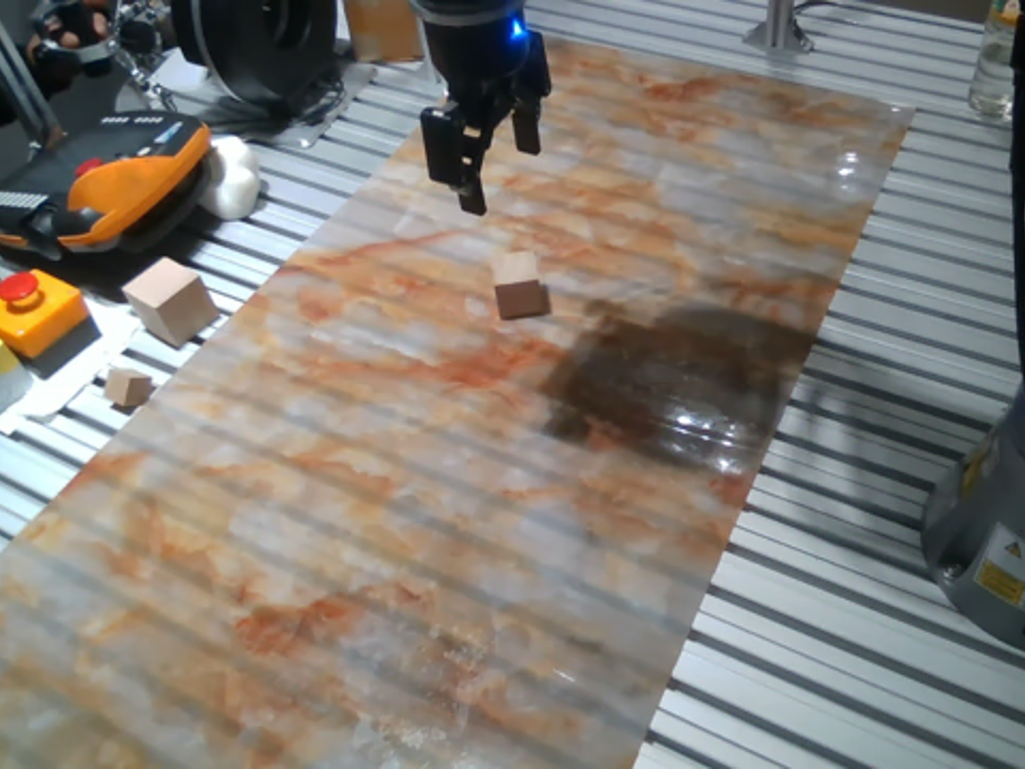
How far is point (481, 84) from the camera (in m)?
0.740
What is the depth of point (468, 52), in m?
0.705
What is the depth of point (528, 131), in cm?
84.0
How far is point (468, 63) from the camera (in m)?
0.712
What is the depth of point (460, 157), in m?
0.741
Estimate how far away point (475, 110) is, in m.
0.743
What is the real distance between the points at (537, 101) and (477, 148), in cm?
9.2
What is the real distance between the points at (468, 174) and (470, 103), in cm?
5.5
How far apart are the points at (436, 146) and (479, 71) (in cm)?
6.4
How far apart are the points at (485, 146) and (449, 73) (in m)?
0.062
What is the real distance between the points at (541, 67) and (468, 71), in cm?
10.8
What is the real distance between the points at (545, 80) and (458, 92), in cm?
11.2
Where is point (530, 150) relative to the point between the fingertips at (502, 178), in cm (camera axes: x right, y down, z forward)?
2.1, -2.9, 2.3
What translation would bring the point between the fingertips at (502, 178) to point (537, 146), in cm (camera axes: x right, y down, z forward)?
2.7, -3.1, 1.6
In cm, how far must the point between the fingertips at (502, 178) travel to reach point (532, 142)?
4.4
